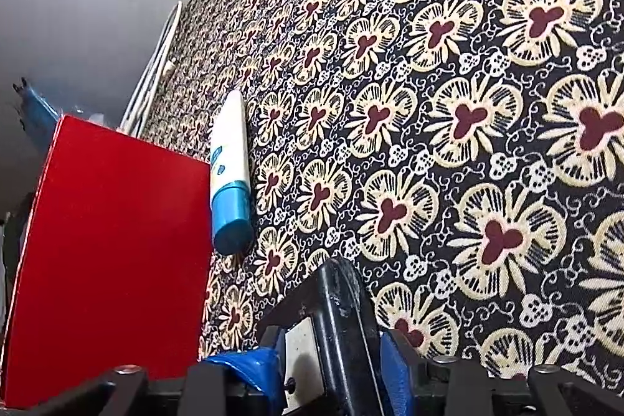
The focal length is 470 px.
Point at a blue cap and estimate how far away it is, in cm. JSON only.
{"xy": [231, 204], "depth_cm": 26.3}
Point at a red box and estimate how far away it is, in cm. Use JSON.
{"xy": [113, 266], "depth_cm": 26.9}
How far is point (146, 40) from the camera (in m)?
0.756
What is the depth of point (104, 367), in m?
0.253
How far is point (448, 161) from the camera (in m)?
0.167
